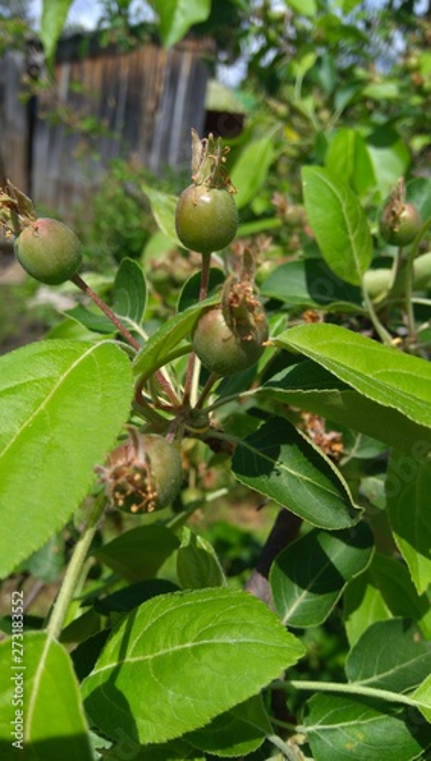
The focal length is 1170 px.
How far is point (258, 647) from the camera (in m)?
0.244
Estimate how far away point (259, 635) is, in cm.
24.6
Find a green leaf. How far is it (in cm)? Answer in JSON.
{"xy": [186, 662], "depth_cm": 24.4}
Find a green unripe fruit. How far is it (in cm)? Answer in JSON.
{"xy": [142, 474], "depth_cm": 24.0}
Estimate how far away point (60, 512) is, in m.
0.222
